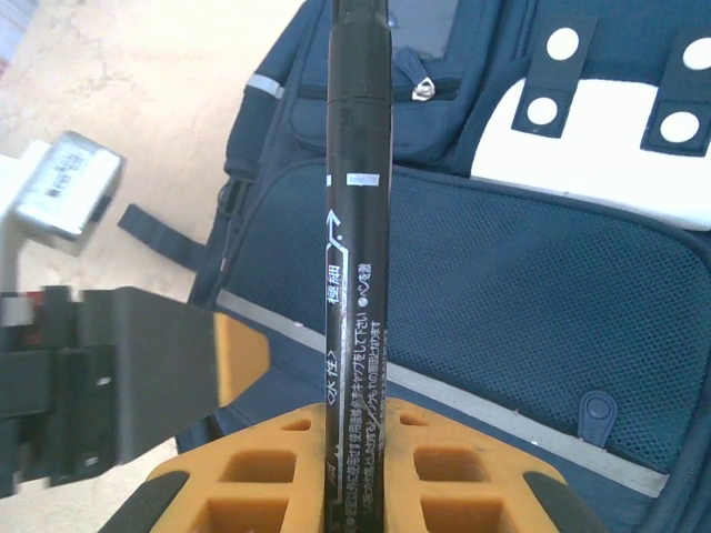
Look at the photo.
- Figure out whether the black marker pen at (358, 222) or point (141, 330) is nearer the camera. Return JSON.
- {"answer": "black marker pen at (358, 222)"}
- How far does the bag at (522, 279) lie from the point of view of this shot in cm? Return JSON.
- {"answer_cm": 19.7}
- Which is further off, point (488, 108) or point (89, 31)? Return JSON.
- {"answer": "point (89, 31)"}
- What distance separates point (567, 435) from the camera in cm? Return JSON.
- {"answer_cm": 17.3}
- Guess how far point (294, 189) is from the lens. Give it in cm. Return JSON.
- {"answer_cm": 26.4}
